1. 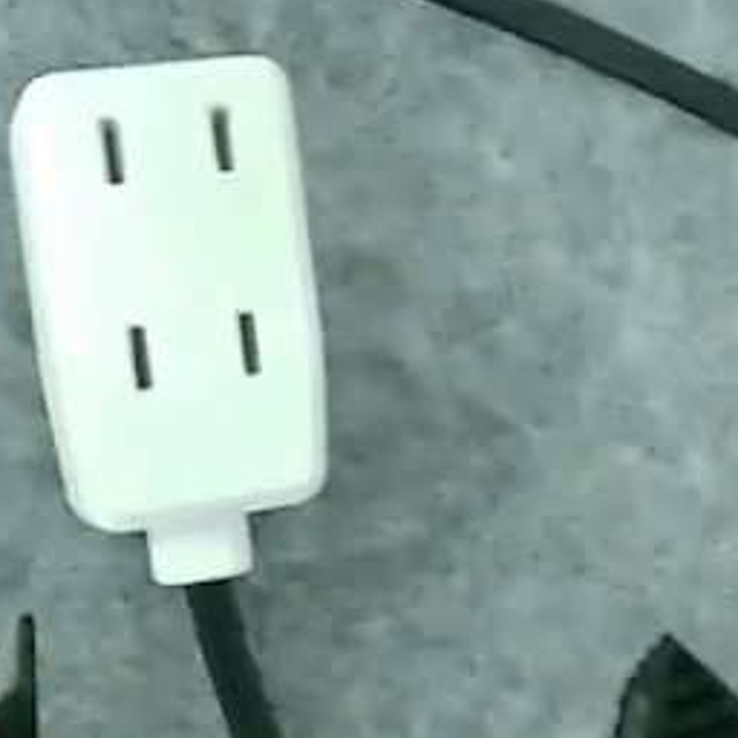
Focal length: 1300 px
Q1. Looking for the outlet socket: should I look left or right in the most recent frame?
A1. left

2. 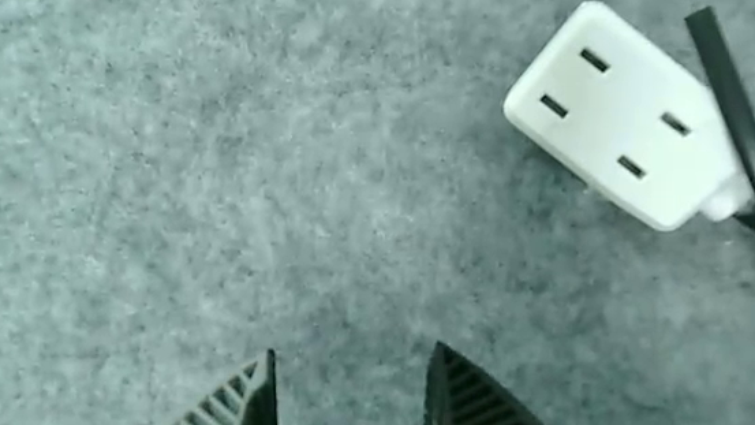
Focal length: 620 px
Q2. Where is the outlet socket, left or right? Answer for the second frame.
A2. right

